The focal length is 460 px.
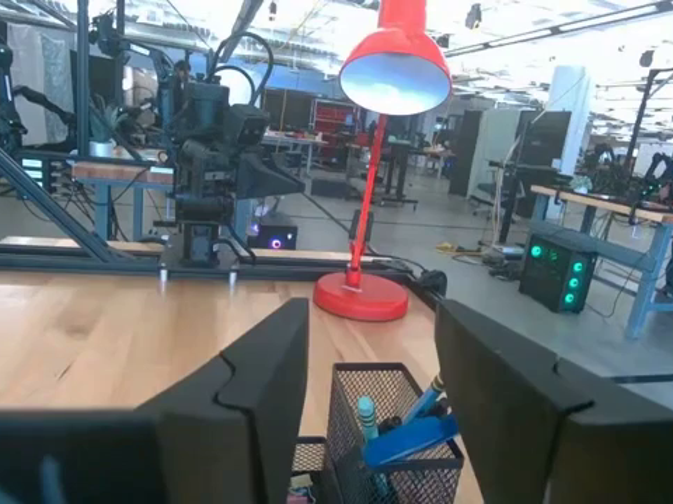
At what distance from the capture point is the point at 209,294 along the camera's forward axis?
26.85 inches

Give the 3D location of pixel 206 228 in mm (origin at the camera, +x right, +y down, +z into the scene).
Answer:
(-211, -38, 741)

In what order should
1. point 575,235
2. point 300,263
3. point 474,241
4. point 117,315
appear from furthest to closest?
point 474,241 → point 575,235 → point 300,263 → point 117,315

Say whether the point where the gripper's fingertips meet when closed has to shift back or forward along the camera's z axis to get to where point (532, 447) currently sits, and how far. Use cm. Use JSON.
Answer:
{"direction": "back", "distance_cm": 4.3}

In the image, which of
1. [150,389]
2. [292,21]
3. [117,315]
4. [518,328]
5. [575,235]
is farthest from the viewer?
[292,21]

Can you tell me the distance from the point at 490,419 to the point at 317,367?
0.449 metres

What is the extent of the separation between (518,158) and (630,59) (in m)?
1.480

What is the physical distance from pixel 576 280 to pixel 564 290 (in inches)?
4.51

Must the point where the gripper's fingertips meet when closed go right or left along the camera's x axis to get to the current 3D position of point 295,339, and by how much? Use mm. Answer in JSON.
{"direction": "left", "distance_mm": 18}

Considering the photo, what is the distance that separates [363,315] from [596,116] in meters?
4.374

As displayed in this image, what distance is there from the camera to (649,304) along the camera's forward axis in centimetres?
309.3

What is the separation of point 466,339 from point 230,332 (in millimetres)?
517

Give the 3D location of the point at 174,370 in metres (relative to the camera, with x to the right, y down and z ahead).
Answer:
(-0.168, 0.123, 0.472)

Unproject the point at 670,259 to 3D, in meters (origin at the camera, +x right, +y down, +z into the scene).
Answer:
(2.403, 0.056, 3.254)

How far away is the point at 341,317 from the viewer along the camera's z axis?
2.172 feet

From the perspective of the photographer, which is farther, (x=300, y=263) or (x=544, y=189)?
(x=544, y=189)

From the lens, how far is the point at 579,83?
13.264 ft

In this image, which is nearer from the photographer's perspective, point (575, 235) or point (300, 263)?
point (300, 263)

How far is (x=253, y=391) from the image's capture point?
2.50 inches

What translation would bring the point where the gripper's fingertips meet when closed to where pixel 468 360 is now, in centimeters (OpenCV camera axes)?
(1.5, 0.3, -2.2)

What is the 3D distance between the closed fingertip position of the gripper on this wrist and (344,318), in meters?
0.555

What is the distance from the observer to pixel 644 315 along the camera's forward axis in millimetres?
3102

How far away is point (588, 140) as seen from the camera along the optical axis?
401.3 cm

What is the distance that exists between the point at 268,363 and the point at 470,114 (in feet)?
17.034

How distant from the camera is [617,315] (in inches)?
133.59

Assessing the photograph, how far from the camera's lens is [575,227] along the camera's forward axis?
12.432 ft
